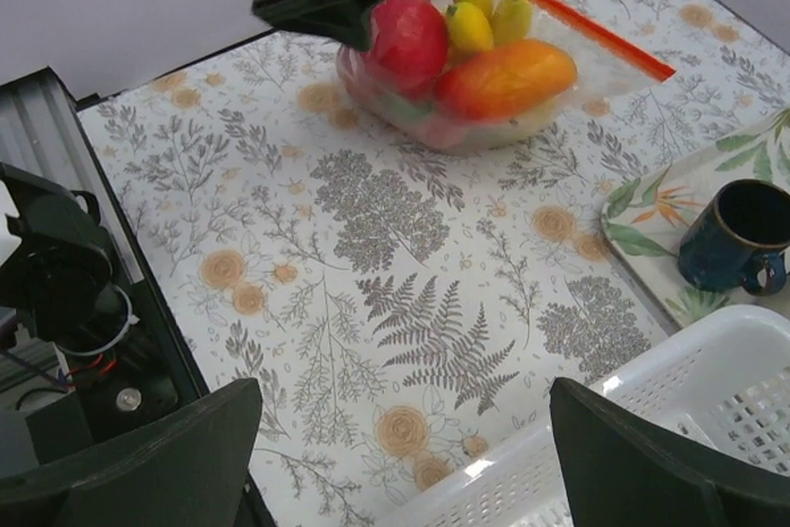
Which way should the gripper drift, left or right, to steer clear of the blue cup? Left.
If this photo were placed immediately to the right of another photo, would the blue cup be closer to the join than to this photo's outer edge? No.
